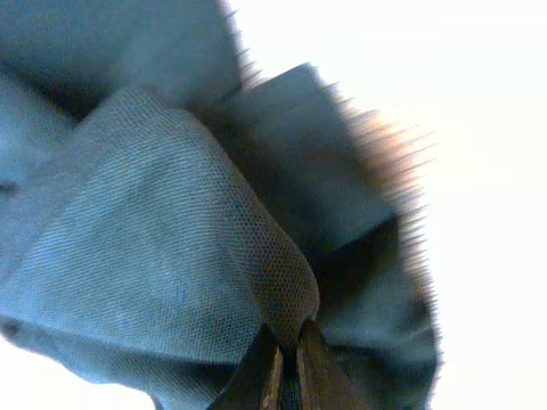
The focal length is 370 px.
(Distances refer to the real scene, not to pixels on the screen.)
Measured point to point, point (312, 163) and point (372, 128) are 1.3 in apart.
Point (325, 186) is at a depth of 6.9 in.
Point (402, 232) has a depth from the camera of 7.3 in.
